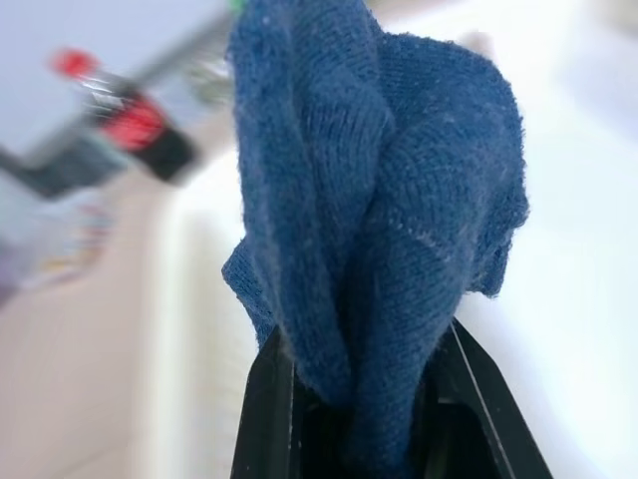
### Find the distance between the dark blue knitted ankle sock at (x=380, y=201) and the camera. (in centimetres)
6.0 cm

### The spot at pixel (x=482, y=82) vs the spot at pixel (x=239, y=252): is the first one farther from the camera? Return a boolean.
false

### please estimate depth for the spot at pixel (x=394, y=131)
(in centimetres)
6.6 cm

### What's the spatial distance between the spot at pixel (x=461, y=66) and the dark blue knitted ankle sock at (x=380, y=201), in centimetres?
3.7 cm

